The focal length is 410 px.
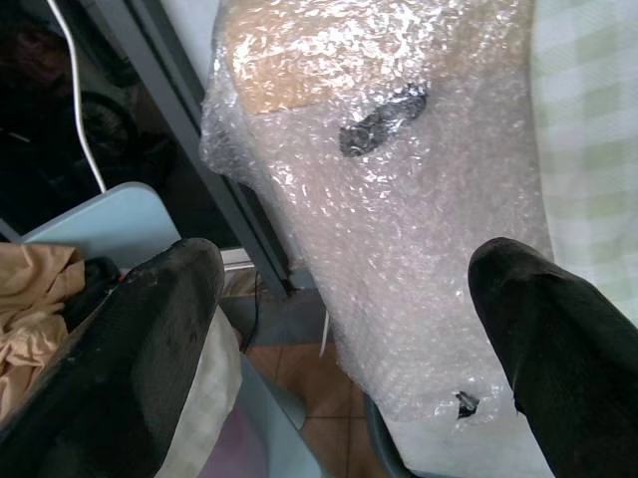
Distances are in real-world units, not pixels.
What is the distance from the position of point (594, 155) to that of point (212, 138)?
0.706 feet

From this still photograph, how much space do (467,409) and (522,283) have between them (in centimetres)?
28.1

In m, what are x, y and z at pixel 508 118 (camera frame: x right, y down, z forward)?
(0.087, -0.057, 0.189)

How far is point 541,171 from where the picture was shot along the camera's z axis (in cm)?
19.2

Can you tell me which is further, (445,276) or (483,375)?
(483,375)

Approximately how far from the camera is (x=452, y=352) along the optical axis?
0.284m

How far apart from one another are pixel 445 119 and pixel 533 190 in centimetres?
5.8

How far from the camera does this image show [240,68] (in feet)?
0.728

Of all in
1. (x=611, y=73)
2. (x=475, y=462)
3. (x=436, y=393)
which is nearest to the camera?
(x=611, y=73)

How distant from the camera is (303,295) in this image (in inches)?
41.46

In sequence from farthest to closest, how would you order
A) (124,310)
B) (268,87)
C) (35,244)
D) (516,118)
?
1. (35,244)
2. (268,87)
3. (516,118)
4. (124,310)

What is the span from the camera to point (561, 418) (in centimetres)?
6.7

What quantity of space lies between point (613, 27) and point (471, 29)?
2.08 inches

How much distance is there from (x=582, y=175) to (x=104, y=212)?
1.638 ft

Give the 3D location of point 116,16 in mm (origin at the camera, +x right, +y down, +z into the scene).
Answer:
(-346, -368, 653)

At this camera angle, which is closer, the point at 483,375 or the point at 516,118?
the point at 516,118

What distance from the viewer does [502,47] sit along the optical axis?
0.575ft

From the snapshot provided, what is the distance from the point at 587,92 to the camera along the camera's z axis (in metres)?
0.164

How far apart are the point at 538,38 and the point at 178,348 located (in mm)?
180

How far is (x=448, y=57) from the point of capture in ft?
0.607

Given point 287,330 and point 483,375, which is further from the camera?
point 287,330

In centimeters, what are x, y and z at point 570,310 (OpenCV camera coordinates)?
(4.1, 1.2, 6.7)

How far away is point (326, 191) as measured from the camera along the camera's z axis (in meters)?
0.245
